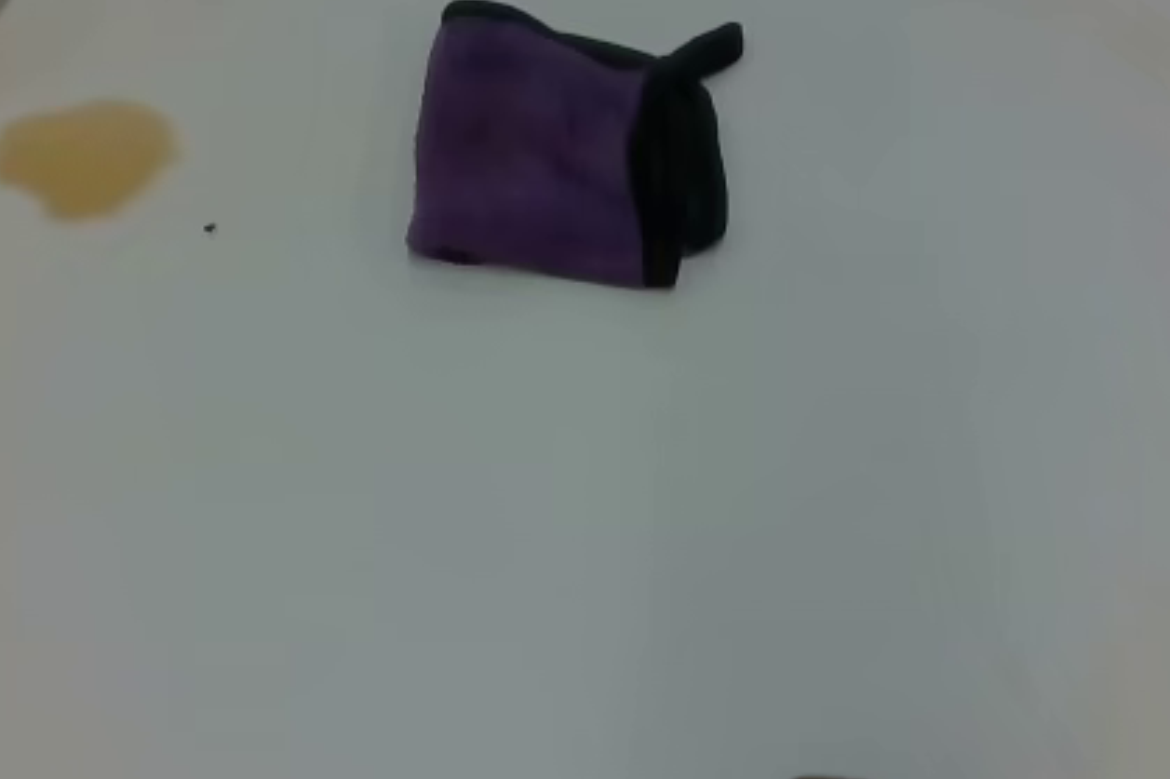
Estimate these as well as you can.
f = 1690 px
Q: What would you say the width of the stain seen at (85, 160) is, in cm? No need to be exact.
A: Around 6 cm.
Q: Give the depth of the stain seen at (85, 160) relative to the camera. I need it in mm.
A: Around 615 mm.
